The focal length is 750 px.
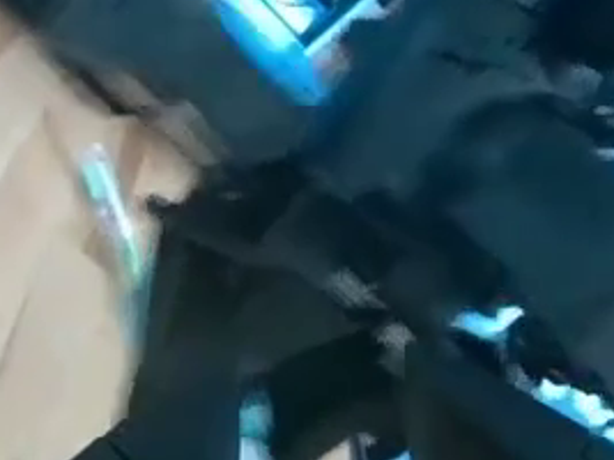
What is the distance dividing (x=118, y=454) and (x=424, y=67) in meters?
0.127

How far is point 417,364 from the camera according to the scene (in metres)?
0.101

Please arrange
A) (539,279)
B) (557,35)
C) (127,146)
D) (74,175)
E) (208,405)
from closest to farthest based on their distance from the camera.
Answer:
1. (208,405)
2. (539,279)
3. (557,35)
4. (74,175)
5. (127,146)

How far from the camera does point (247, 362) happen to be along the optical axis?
16.7 cm

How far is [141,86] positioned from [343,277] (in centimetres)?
6.4

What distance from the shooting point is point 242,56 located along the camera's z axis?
0.424ft

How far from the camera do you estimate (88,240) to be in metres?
0.463

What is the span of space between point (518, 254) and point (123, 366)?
0.990ft

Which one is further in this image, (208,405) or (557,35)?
(557,35)

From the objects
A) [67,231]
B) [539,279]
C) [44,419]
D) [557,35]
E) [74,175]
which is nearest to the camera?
[539,279]

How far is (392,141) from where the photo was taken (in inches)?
6.52

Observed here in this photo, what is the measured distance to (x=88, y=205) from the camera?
0.487 m

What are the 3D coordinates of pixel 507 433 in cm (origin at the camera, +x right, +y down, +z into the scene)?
(2.0, 2.1, 7.6)

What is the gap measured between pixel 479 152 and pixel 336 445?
0.271 ft

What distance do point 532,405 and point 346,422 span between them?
112 millimetres

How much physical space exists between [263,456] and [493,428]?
4.86 inches

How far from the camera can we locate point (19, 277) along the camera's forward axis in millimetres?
390

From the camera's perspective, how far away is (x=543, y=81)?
0.576 feet

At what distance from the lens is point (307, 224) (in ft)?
0.518

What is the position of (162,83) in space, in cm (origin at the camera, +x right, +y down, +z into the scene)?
(-2.4, -2.4, 12.2)

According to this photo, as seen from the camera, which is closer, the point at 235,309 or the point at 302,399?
the point at 235,309

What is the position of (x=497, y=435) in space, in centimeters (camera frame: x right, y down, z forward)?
(1.9, 2.1, 7.6)

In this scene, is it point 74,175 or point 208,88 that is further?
point 74,175
